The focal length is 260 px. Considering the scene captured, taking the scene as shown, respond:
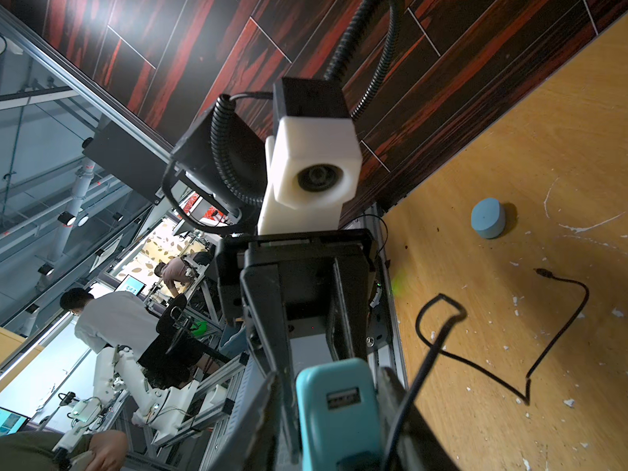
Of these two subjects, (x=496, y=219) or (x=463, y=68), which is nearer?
(x=496, y=219)

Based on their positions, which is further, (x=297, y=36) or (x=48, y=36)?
(x=48, y=36)

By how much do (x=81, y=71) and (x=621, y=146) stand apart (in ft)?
3.268

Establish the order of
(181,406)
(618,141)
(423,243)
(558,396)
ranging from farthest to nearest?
(181,406) > (423,243) > (618,141) > (558,396)

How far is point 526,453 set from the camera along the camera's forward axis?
221mm

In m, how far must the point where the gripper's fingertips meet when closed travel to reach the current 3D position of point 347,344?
0.044

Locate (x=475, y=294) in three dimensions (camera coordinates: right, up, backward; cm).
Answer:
(21.5, -7.3, -34.2)

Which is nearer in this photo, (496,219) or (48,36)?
(496,219)

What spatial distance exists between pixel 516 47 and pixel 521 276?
18.98 inches

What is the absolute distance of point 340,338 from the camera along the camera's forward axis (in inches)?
5.71

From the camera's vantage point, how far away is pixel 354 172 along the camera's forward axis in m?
0.108

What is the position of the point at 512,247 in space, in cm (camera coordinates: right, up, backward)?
(26.3, -1.5, -34.1)

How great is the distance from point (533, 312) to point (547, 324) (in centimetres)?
1.8

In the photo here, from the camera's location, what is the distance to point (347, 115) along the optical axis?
0.339 ft

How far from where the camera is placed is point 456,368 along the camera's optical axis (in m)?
0.307

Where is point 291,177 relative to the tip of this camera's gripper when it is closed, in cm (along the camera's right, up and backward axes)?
(-1.2, 7.2, -1.1)

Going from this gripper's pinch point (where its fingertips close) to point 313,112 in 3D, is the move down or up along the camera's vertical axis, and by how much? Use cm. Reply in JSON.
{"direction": "up", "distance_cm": 9.5}

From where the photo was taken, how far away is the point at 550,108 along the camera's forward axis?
42.9cm

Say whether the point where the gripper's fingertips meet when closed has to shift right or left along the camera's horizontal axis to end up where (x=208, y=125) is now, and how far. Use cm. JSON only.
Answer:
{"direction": "left", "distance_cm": 7.2}

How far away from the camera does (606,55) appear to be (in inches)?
15.80

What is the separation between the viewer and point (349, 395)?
80 mm

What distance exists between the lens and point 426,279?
0.425 metres

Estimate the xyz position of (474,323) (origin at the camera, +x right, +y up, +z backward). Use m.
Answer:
(0.199, -0.102, -0.321)

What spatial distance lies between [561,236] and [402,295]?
8.81 inches

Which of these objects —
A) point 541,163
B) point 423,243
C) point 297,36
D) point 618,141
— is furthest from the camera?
point 297,36

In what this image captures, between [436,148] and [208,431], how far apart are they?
3.020ft

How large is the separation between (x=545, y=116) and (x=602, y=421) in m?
0.429
